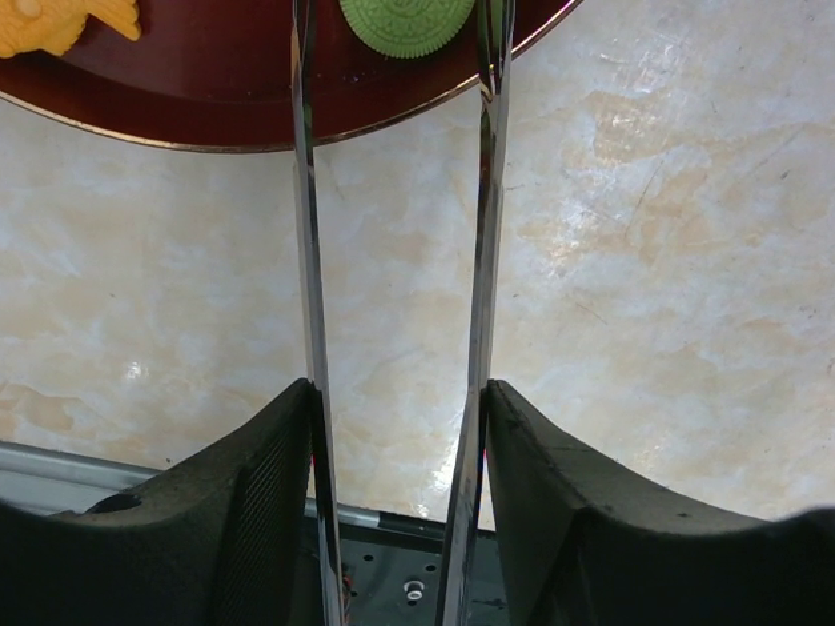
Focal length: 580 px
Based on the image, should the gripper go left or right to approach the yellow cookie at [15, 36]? Left.
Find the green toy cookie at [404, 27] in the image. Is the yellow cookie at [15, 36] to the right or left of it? Left.
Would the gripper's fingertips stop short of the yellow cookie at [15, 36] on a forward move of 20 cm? No.
